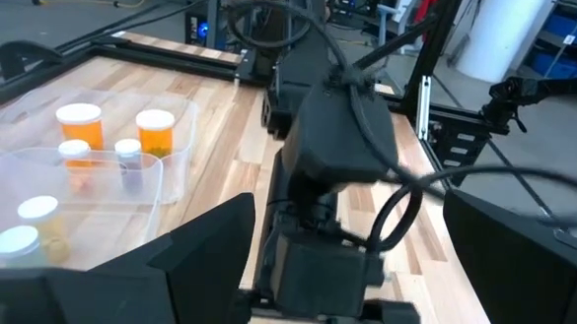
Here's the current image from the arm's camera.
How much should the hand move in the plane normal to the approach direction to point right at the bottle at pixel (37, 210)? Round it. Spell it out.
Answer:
Left: twenty-five centimetres, down: nine centimetres.
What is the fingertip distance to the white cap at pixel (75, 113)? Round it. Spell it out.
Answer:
Forty-three centimetres.
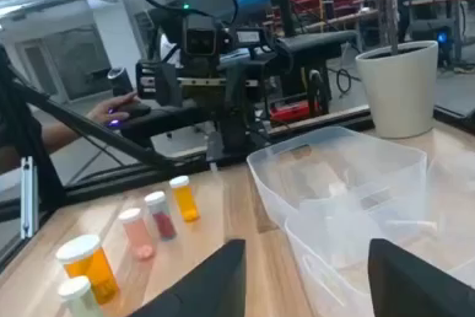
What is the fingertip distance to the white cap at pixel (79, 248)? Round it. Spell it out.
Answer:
Thirty-six centimetres.
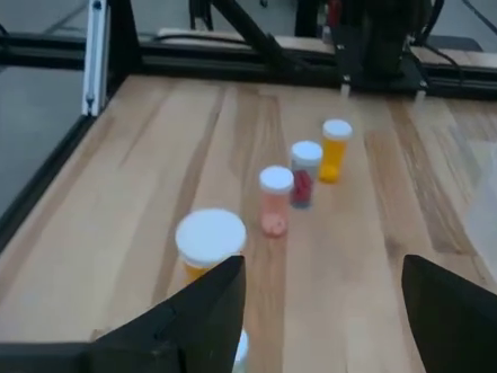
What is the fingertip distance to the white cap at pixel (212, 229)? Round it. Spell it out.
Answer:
Fourteen centimetres.
